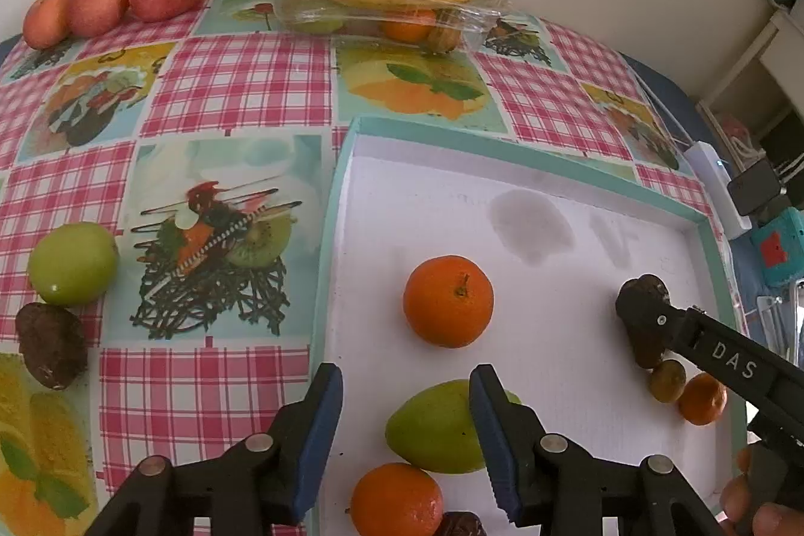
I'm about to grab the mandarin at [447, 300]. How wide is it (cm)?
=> 3.8 centimeters
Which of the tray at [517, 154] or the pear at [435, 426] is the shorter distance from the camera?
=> the pear
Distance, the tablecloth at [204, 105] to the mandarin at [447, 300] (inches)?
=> 7.5 inches
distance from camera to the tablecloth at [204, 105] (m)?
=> 0.190 meters
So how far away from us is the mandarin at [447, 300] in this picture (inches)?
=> 5.7 inches
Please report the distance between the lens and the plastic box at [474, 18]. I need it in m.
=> 0.217 meters
